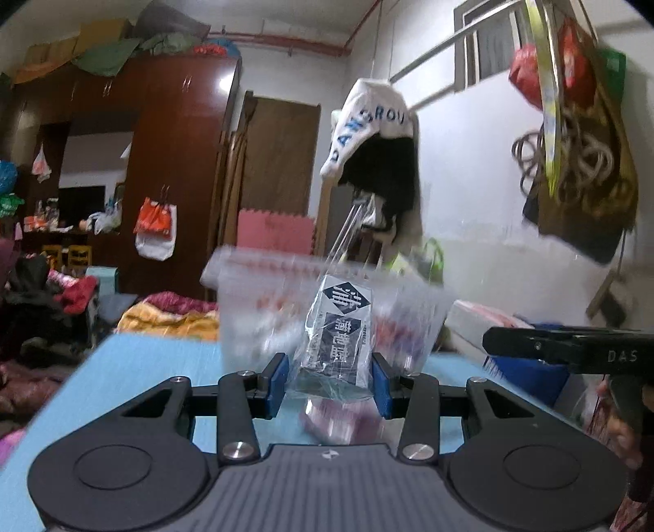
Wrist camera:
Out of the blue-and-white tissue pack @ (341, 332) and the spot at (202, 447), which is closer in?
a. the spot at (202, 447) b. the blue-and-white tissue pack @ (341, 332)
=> b.
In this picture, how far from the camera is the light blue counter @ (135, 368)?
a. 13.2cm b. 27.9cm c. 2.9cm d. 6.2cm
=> b.
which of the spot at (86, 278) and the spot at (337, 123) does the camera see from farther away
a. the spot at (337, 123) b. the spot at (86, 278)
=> a.
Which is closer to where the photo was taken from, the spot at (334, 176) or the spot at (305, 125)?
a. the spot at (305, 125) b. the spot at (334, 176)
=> b.
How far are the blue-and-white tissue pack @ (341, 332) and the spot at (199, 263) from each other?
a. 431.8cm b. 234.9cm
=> b.
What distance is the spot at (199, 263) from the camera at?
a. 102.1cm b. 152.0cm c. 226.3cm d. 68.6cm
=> c.
